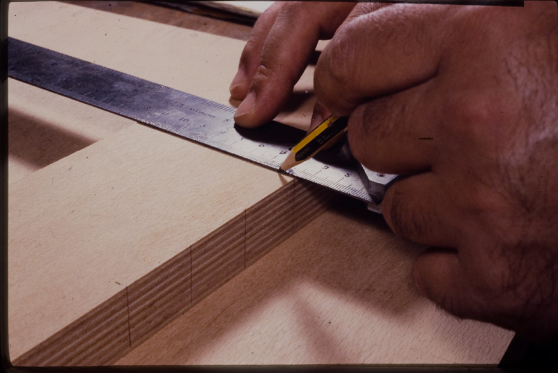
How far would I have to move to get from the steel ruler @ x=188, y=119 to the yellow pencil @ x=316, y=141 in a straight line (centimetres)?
8.6 centimetres.

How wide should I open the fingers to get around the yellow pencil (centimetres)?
0.9 centimetres.

